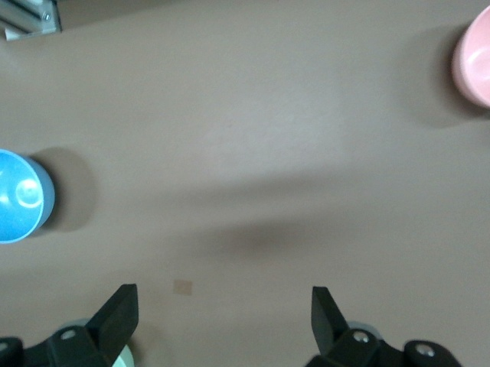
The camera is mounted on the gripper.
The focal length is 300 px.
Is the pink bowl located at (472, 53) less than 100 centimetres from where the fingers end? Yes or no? yes
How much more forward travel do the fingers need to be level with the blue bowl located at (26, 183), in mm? approximately 303 millimetres
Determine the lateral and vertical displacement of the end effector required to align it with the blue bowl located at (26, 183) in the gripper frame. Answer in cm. left by 33.1 centimetres; up by 2.7 centimetres
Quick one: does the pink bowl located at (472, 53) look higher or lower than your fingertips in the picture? higher
